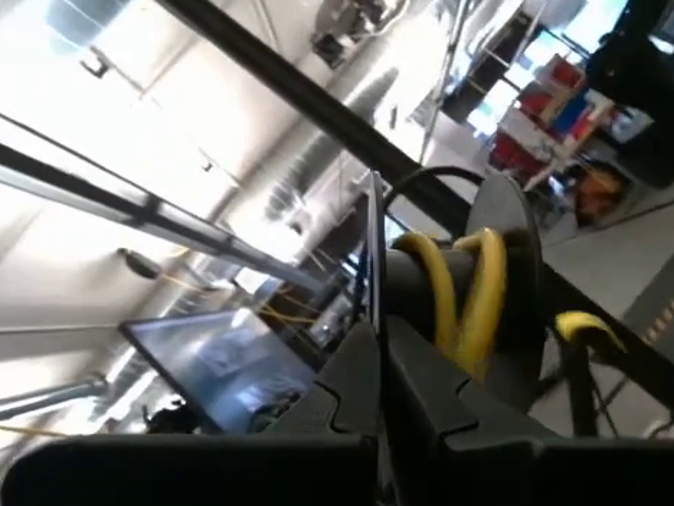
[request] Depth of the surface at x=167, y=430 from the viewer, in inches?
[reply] Around 38.9 inches.
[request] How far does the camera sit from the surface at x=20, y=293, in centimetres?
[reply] Looks like 310.4 centimetres.
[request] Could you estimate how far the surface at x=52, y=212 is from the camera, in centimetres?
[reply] Around 286.5 centimetres.
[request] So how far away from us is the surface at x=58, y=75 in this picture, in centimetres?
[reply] Close to 233.6 centimetres.
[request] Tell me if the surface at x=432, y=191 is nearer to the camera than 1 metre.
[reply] yep
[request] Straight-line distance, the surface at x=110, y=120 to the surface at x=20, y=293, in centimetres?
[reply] 135.1 centimetres
